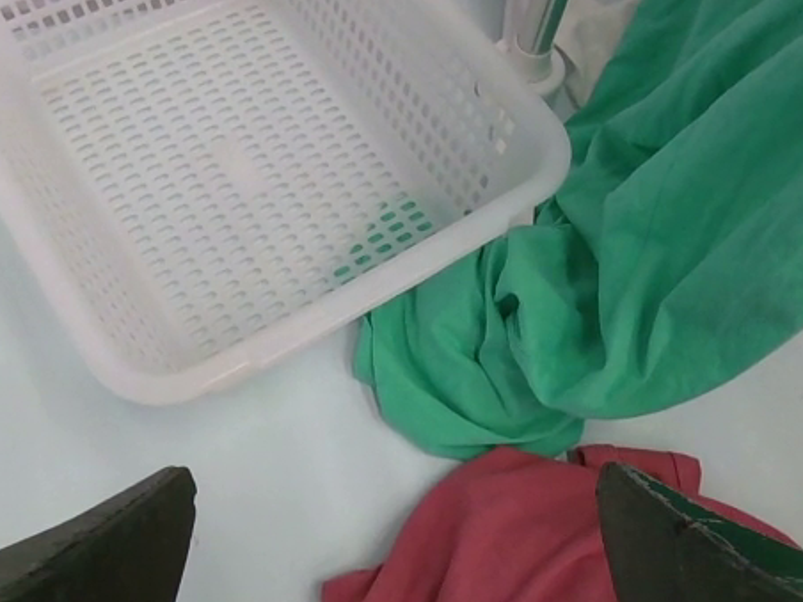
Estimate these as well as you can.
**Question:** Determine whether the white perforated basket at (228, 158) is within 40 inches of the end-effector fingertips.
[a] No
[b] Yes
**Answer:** b

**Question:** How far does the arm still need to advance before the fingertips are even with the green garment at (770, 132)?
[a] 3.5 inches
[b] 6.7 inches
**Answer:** b

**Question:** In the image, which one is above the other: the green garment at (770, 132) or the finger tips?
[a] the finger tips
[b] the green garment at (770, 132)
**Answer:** b

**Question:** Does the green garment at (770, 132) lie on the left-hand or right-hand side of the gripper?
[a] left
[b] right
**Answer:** b

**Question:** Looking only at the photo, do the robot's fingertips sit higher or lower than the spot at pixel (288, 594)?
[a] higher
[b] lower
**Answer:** a

